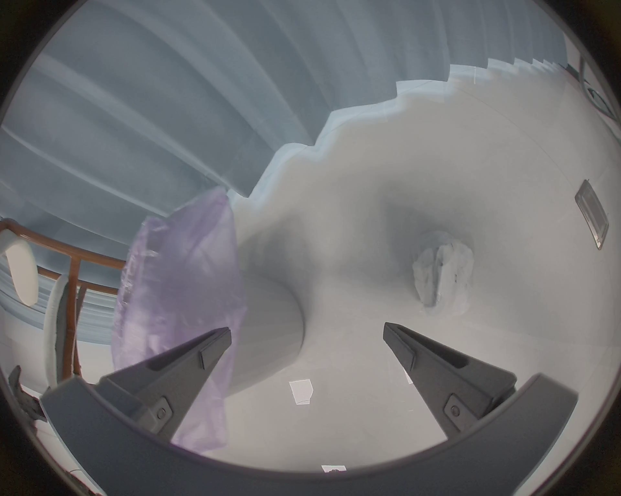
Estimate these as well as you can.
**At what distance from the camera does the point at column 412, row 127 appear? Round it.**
27 cm

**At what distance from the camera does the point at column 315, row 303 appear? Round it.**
28 cm

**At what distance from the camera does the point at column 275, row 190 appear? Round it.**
42 cm

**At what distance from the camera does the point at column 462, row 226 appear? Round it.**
19 cm

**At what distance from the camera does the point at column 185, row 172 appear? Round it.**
36 cm

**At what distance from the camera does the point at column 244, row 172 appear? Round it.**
37 cm

